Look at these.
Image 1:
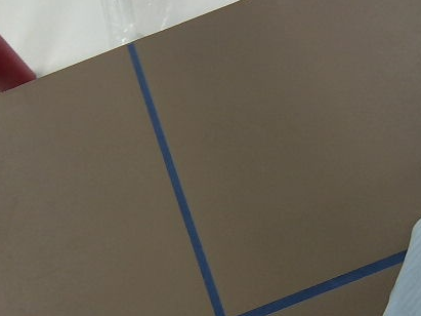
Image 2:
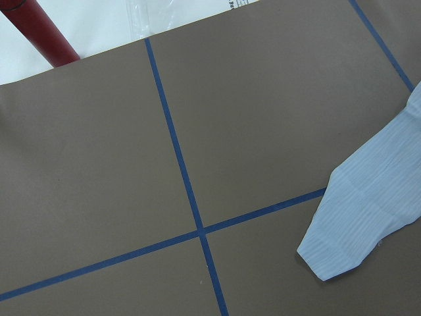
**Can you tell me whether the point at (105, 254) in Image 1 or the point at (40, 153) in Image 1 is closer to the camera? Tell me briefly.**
The nearer one is the point at (105, 254) in Image 1.

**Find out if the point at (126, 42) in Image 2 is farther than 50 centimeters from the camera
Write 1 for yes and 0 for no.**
1

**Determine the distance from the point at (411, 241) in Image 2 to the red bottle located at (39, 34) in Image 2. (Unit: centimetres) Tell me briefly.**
Approximately 76 centimeters.

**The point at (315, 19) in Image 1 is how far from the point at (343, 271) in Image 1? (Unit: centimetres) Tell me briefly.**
I'd say 33 centimeters.

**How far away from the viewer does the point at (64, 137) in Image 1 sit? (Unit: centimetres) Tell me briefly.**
62 centimeters.

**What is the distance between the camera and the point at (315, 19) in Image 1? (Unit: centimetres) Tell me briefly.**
Around 62 centimeters.

